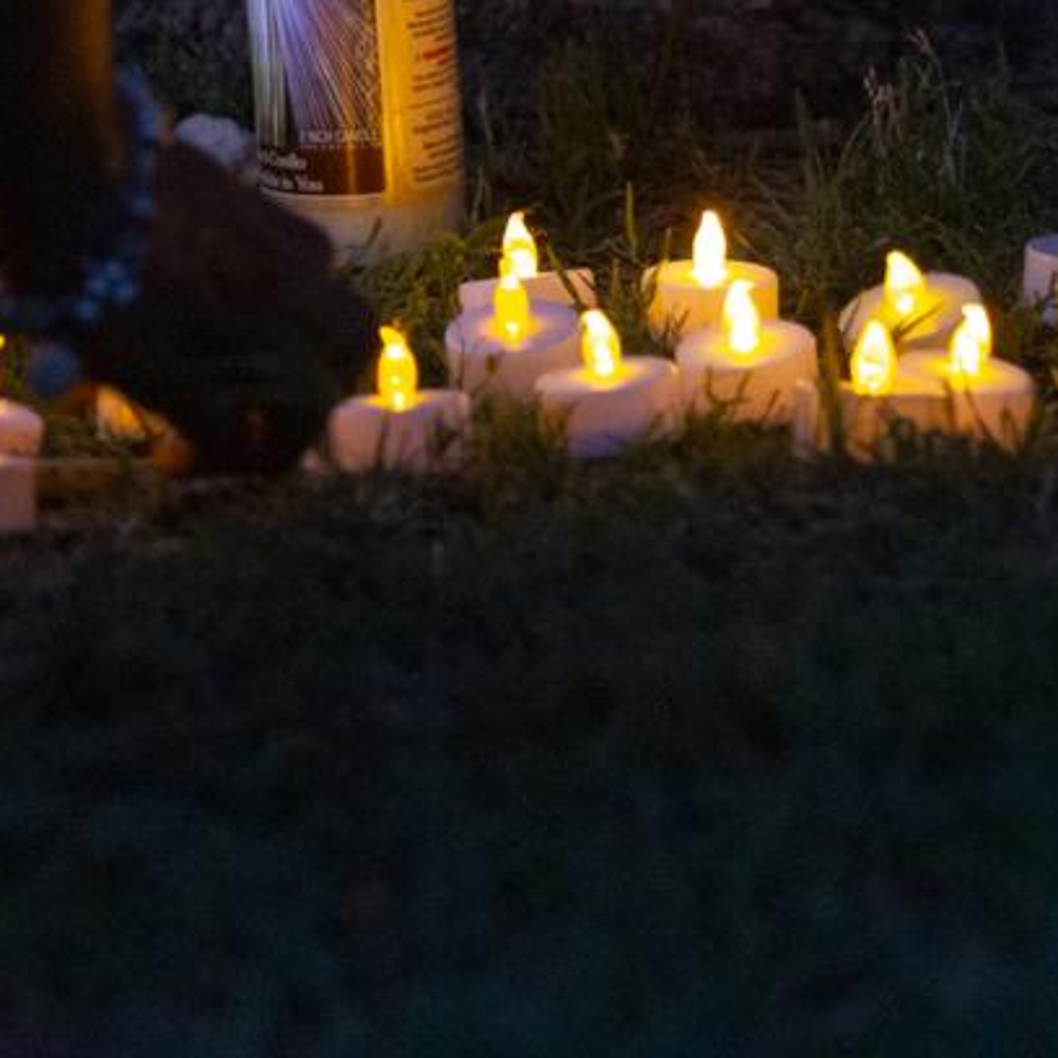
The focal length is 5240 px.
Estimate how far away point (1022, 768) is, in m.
1.098
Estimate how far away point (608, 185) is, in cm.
159.8
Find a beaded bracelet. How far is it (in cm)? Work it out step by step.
Location: (102, 263)
Edges: (29, 385), (162, 112)
Apparent size = sqrt((162 - 29)^2 + (385 - 112)^2) = 304 px
Actual size: about 7.1 cm
Distance = focal length * actual size / apparent size = 5240 * 7.1 / 304 = 122.4 cm
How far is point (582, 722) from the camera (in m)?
1.137
